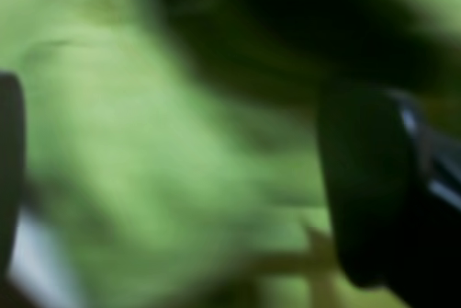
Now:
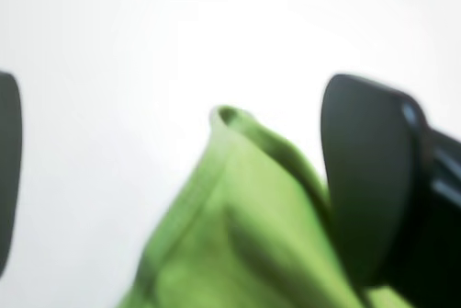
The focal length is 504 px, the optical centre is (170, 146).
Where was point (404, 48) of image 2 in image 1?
out of view
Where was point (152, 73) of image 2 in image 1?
out of view
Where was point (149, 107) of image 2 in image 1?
out of view
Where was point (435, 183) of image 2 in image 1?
on the gripper
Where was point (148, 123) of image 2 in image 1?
out of view
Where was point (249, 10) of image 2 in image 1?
out of view
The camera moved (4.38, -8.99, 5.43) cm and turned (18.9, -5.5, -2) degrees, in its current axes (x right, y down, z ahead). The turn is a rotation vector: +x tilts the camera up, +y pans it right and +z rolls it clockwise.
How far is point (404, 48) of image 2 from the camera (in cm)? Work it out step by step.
In image 1: out of view, so can't triangulate
Estimated depth ~ 24.1 cm
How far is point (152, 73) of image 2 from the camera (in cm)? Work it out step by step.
In image 1: out of view, so can't triangulate
Estimated depth ~ 25.9 cm
